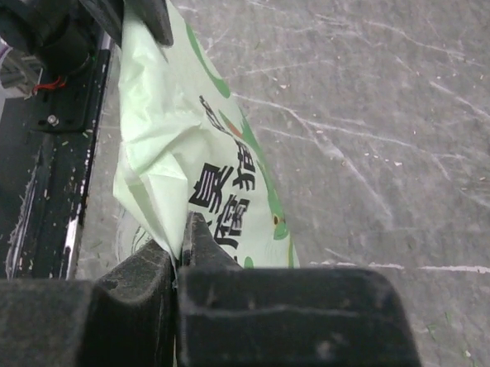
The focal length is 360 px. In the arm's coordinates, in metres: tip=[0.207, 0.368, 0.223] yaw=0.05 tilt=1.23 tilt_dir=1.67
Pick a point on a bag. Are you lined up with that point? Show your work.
Bag: at (192, 164)
Where the gripper would land if it went straight down: (188, 220)
Offset right in the picture ~ 0.005 m
Offset up in the picture ~ 0.017 m
Picture right, in the arm's axes = (cos(yaw), sin(yaw)) = (cos(0.05), sin(0.05)) = (0.999, 0.050)
Picture up, in the arm's axes = (-sin(yaw), cos(yaw)) = (-0.050, 0.999)
Move = offset right * picture right + offset up * picture up = 0.005 * (0.999, 0.050) + 0.017 * (-0.050, 0.999) = (0.004, 0.017) m
Goal = tip + move = (0.207, 0.368) + (0.004, 0.017) = (0.211, 0.385) m
Length of the move = sqrt(0.004**2 + 0.017**2) = 0.017 m
Lined up (within 0.02 m)? 0.017 < 0.02, so yes
